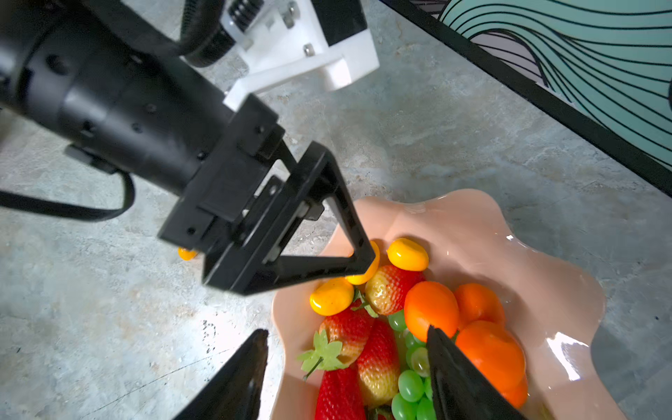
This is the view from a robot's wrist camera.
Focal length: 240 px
### Which of the fruit bowl near (551,296) and the small yellow-orange oval fruit near (332,296) is the closer one to the gripper's fingertips?
Options: the fruit bowl | the small yellow-orange oval fruit
the small yellow-orange oval fruit

### which way does the little yellow fruit near (407,256) need to move to get to the fruit bowl near (551,296)? left or right?
Options: left | right
right

